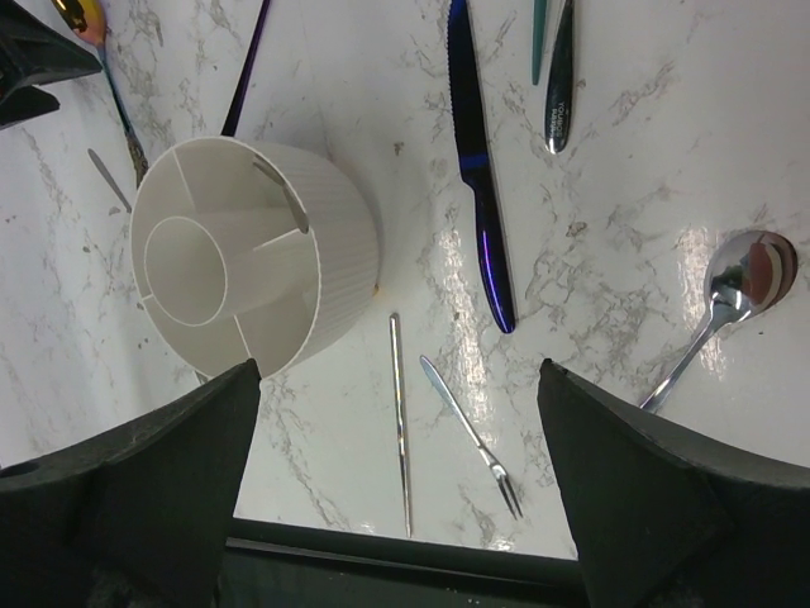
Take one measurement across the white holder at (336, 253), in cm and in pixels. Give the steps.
Real size ~ 16.2 cm
Edge pixels: (132, 257), (379, 257)
Apparent size = 379 - 132 = 247 px
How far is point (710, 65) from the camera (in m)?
0.254
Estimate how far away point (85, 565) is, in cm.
6.9
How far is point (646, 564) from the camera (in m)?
0.084
